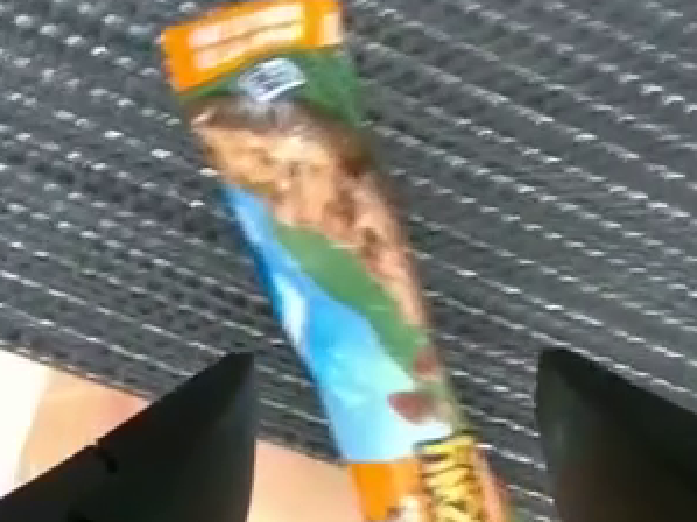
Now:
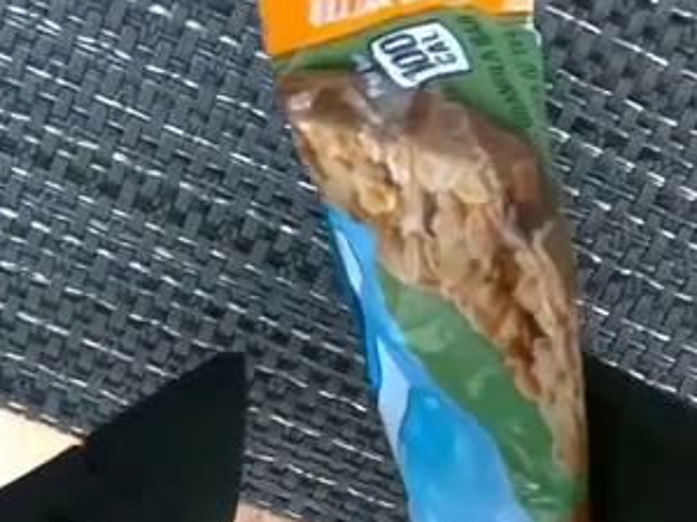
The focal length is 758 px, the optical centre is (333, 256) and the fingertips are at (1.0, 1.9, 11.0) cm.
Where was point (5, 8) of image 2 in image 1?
out of view
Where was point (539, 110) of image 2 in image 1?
[355, 104]
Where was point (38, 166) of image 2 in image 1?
[14, 163]
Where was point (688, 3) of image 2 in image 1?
[466, 39]
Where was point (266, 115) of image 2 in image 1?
[178, 122]
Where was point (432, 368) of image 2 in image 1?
[317, 280]
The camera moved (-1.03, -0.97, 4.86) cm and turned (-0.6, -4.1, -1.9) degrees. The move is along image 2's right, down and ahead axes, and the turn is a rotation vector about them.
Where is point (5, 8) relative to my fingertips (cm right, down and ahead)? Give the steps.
Match in image 1: out of view, so can't triangulate
Estimated depth: about 11.1 cm
Right of the camera = (x - centre x) * depth / focal length = (5 - 333) * 11.1 / 758 = -4.8 cm
Down from the camera = (y - centre y) * depth / focal length = (8 - 256) * 11.1 / 758 = -3.6 cm
From the fingertips = (right, down, depth) - fingertips = (-4.8, -3.6, 11.1) - (1.0, 1.9, 11.0) = (-5.8, -5.5, 0.1) cm
If I closed now, would that point be between the fingertips? no
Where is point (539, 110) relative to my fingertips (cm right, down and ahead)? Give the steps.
Match in image 1: (355, 104)
Lens distortion: small
Without the rotation = (355, 104) rotated by (0.6, 4.1, 1.9) degrees = (415, 97)
Parallax in x = 415 - 539 = -124 px
Pixels from centre = 415 - 333 = 82 px
Depth = (focal length * move right - pixels from centre * move ahead) / parallax = (758 * (-1.03) - 82 * 4.86) / (-124) = (-780.74 - 398.52) / (-124) = -1179.26 / (-124) = 9.5 cm
Right of the camera = (x - centre x) * depth / focal length = (539 - 333) * 9.5 / 758 = 2.6 cm
Down from the camera = (y - centre y) * depth / focal length = (110 - 256) * 9.5 / 758 = -1.8 cm
From the fingertips = (right, down, depth) - fingertips = (2.6, -1.8, 9.5) - (1.0, 1.9, 11.0) = (1.6, -3.7, -1.5) cm
If I closed now, would that point be between the fingertips? no
